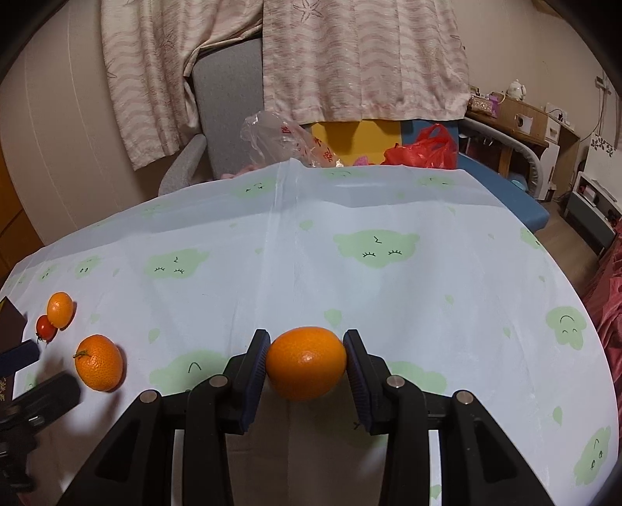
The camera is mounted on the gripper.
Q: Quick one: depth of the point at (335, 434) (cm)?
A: 9.8 cm
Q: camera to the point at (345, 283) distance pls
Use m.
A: 0.166 m
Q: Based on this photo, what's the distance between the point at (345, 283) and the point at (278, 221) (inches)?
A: 3.8 in
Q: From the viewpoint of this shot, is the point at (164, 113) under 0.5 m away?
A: Nope
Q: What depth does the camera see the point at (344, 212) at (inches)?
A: 8.8 in
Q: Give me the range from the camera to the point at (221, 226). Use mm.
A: 233 mm
